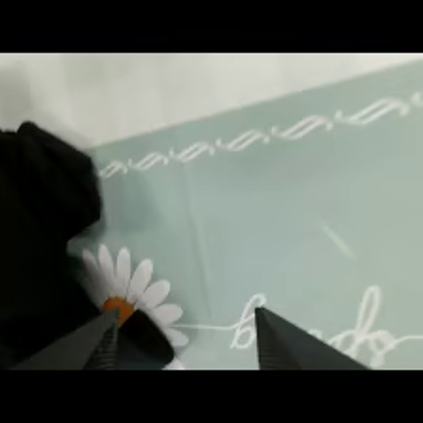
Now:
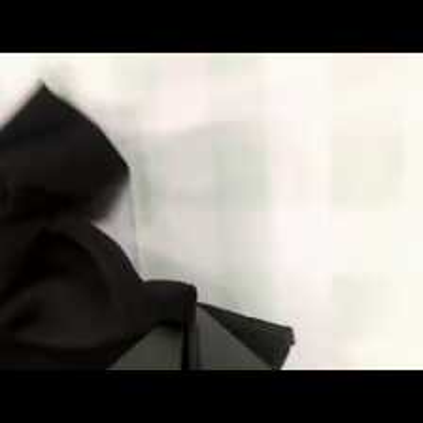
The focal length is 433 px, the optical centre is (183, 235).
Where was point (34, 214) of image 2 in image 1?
out of view
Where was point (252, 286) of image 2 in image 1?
out of view
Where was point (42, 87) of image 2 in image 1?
out of view
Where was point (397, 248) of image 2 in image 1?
out of view
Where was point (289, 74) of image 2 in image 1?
out of view
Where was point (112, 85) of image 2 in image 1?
out of view
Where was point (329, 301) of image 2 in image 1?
out of view
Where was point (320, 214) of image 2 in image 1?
out of view
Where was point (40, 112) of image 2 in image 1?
out of view
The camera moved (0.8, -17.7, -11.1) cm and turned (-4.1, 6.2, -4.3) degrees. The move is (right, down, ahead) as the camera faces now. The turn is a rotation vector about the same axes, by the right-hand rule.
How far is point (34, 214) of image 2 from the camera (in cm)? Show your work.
Same point in image 1: out of view, so can't triangulate
Estimated depth ≈ 33.5 cm
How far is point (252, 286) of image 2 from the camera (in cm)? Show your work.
Same point in image 1: out of view, so can't triangulate
Estimated depth ≈ 31.2 cm
